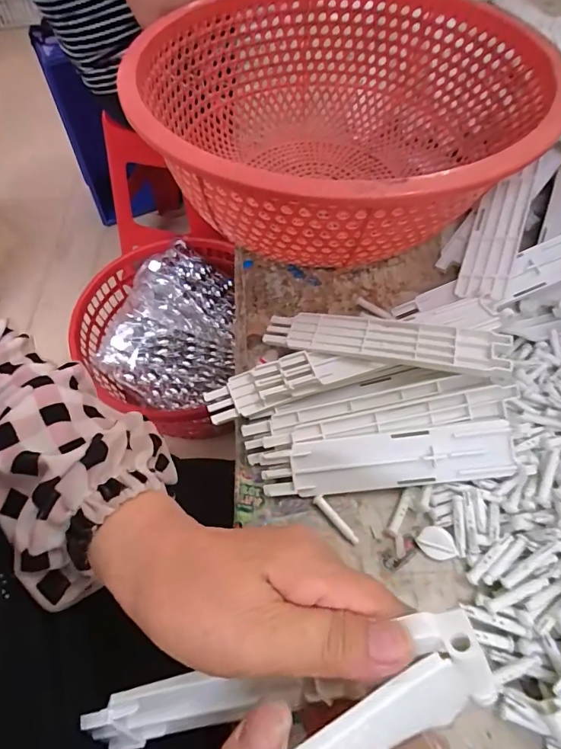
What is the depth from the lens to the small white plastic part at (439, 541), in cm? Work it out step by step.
Edges: (415, 541), (454, 541)
Physical size parallel to the image plane ≈ 2.7 cm
Apparent size = 454 - 415 = 39 px
Focal length ≈ 420 px
Depth = focal length · physical size / apparent size = 420 · 2.7 / 39 = 29.1 cm
